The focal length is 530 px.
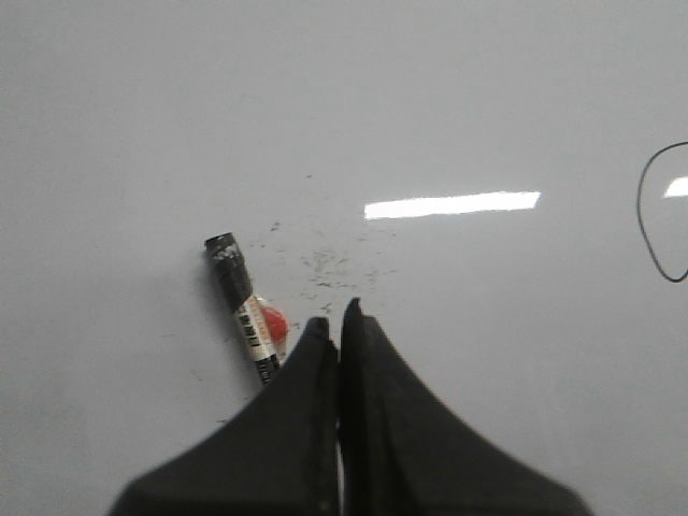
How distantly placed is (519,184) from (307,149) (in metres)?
0.146

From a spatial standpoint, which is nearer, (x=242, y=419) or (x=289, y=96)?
(x=242, y=419)

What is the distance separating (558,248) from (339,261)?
15.1 cm

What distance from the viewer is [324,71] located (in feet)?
1.160

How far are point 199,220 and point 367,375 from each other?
281mm

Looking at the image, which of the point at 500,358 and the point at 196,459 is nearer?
the point at 196,459

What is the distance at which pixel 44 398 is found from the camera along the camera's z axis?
0.348 meters

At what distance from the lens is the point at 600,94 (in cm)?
36.1

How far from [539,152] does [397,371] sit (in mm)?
307

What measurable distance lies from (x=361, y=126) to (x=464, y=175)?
0.078 m

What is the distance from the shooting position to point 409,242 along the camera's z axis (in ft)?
1.179

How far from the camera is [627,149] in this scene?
0.361 m

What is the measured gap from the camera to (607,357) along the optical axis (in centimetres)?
36.4

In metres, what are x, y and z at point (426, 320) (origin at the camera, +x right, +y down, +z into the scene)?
(0.056, 0.060, 0.363)

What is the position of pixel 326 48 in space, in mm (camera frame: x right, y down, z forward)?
(-12, -124, 353)

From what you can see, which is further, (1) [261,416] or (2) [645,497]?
(2) [645,497]

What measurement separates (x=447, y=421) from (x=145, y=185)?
316mm

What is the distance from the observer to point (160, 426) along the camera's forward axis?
350 mm

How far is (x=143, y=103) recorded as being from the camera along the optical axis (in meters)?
0.348

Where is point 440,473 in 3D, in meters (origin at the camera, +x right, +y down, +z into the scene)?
(0.011, 0.027, 0.061)

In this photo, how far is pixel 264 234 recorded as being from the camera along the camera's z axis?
0.353m
